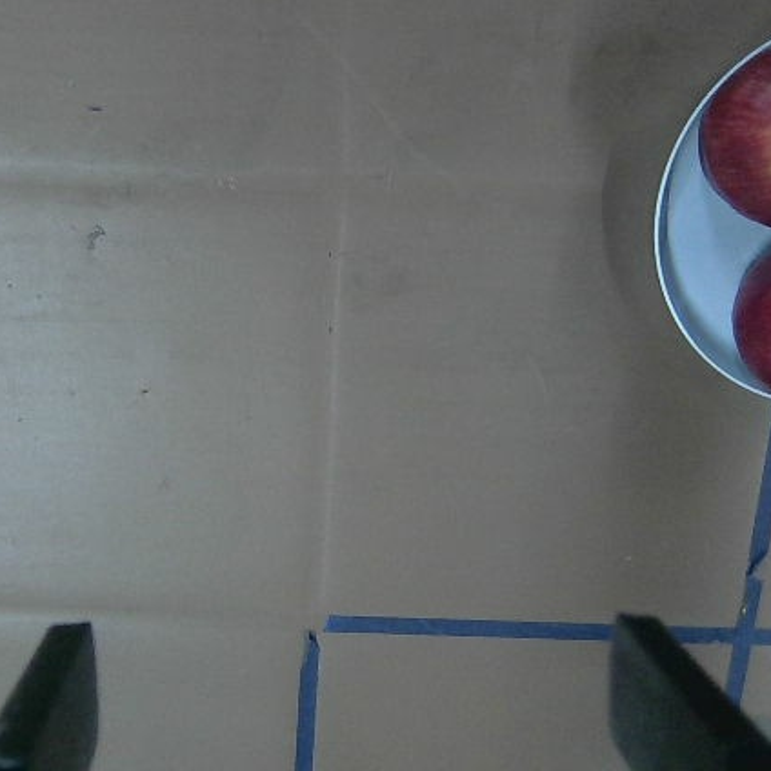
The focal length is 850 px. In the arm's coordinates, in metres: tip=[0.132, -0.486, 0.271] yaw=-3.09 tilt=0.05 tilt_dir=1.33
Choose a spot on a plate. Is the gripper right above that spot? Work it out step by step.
Plate: pixel (704, 242)
Spot straight below the gripper: (317, 365)
Gap right in the picture: about 0.188 m
Gap up in the picture: about 0.058 m
Picture right, in the arm's axes = (cos(yaw), sin(yaw)) = (cos(-3.09), sin(-3.09)) = (-0.999, -0.052)
Picture up, in the arm's axes = (-sin(yaw), cos(yaw)) = (0.052, -0.999)
Move = gap right * picture right + gap up * picture up = 0.188 * (-0.999, -0.052) + 0.058 * (0.052, -0.999) = (-0.185, -0.068) m
Target = tip + move = (0.132, -0.486) + (-0.185, -0.068) = (-0.053, -0.554) m
Distance to move = sqrt((-0.185)^2 + (-0.068)^2) = 0.197 m
Lined up (within 0.02 m)? 0.197 >= 0.02, so no
